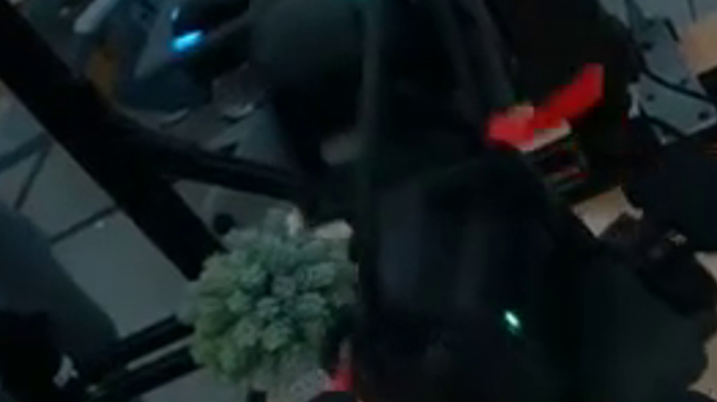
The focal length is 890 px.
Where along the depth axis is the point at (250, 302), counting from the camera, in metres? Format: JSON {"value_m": 0.684}
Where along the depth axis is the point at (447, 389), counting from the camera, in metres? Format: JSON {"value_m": 0.273}
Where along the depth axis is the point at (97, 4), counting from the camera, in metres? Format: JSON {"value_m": 2.696}
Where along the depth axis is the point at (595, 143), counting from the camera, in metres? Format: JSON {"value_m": 0.733}
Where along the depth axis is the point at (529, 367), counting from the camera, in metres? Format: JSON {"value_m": 0.281}
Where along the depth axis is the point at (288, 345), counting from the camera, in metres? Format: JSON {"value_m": 0.674}
